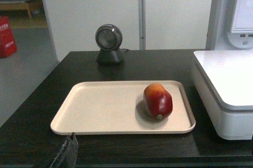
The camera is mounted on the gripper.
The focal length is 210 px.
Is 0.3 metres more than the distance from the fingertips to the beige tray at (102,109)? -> No.
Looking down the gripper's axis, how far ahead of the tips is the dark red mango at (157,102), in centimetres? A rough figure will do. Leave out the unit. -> 29
